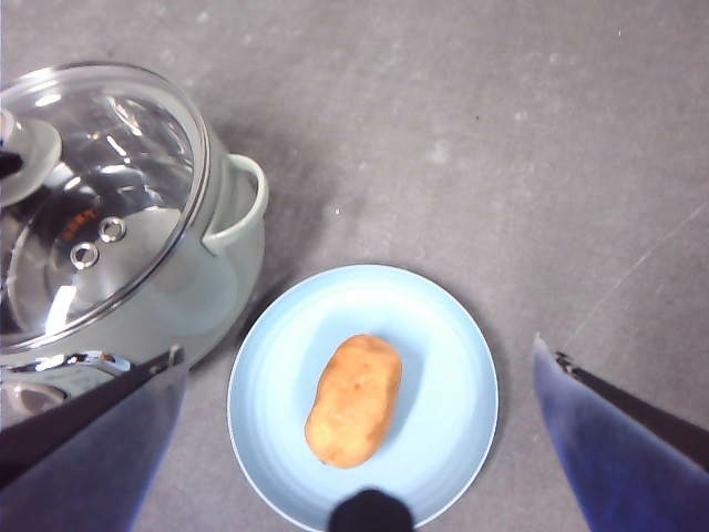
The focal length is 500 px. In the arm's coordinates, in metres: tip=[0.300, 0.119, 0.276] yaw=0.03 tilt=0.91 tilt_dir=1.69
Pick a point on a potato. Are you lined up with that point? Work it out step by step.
Potato: pixel (350, 416)
Spot straight below the gripper: (401, 484)
Gap right in the picture ≈ -0.031 m
Gap up in the picture ≈ 0.036 m
Picture right, in the arm's axes = (cos(yaw), sin(yaw)) = (cos(0.03), sin(0.03)) = (1.000, 0.030)
Picture up, in the arm's axes = (-sin(yaw), cos(yaw)) = (-0.030, 1.000)
Move = gap right × picture right + gap up × picture up = -0.031 × (1.000, 0.030) + 0.036 × (-0.030, 1.000) = (-0.032, 0.035) m
New position = tip + move = (0.300, 0.119) + (-0.032, 0.035) = (0.268, 0.154) m
Distance to move = √((-0.032)² + 0.035²) = 0.047 m
Lined up (within 0.02 m)? 0.047 ≥ 0.02, so no
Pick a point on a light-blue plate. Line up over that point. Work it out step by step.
Light-blue plate: pixel (429, 459)
Spot straight below the gripper: (401, 484)
Gap right in the picture ≈ 0.020 m
Gap up in the picture ≈ 0.015 m
Picture right, in the arm's axes = (cos(yaw), sin(yaw)) = (cos(0.03), sin(0.03)) = (1.000, 0.030)
Picture up, in the arm's axes = (-sin(yaw), cos(yaw)) = (-0.030, 1.000)
Move = gap right × picture right + gap up × picture up = 0.020 × (1.000, 0.030) + 0.015 × (-0.030, 1.000) = (0.020, 0.016) m
New position = tip + move = (0.300, 0.119) + (0.020, 0.016) = (0.320, 0.135) m
Distance to move = √(0.020² + 0.016²) = 0.026 m
Already lined up (within 0.02 m)? 0.026 ≥ 0.02, so no
